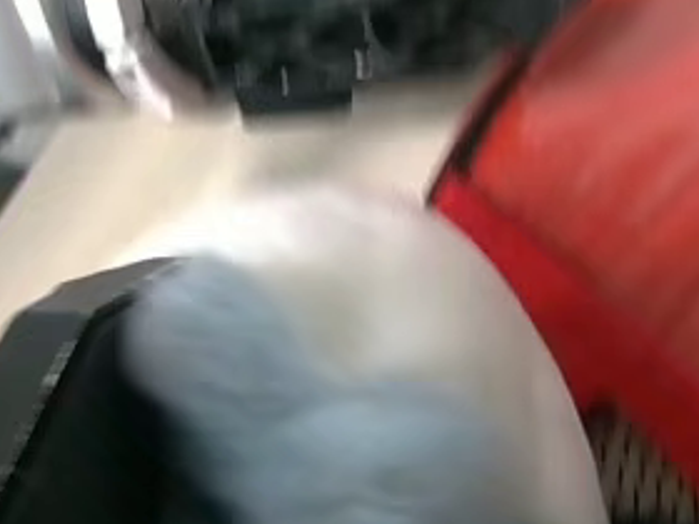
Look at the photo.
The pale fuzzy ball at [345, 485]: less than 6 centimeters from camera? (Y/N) N
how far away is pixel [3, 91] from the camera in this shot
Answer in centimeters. about 27.2 centimeters
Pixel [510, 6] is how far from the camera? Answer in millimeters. about 200 millimeters
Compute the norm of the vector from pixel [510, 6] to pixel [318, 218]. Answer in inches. about 4.8 inches
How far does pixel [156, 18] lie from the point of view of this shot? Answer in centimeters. about 23.6 centimeters
